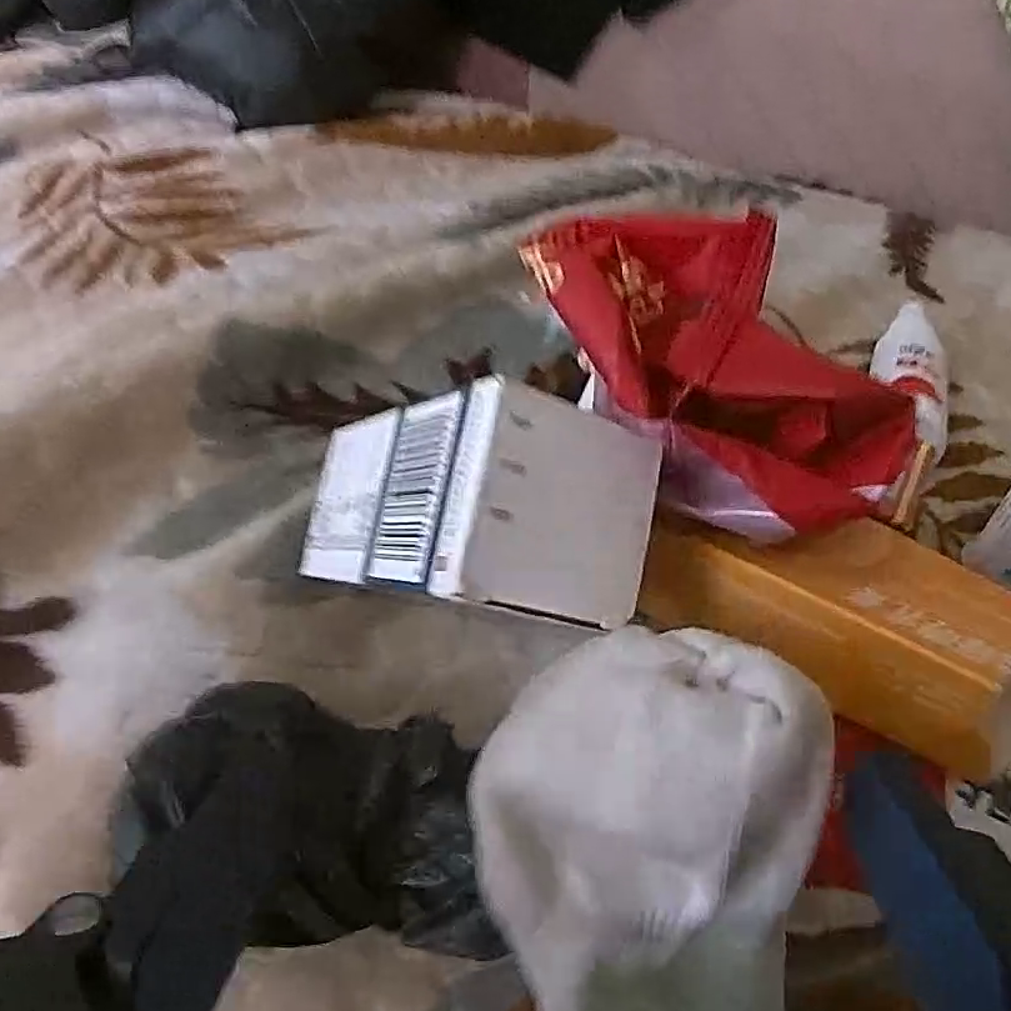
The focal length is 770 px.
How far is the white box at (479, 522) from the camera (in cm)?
11.5
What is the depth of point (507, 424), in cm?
11.5
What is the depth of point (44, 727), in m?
0.14
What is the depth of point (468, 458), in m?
0.12
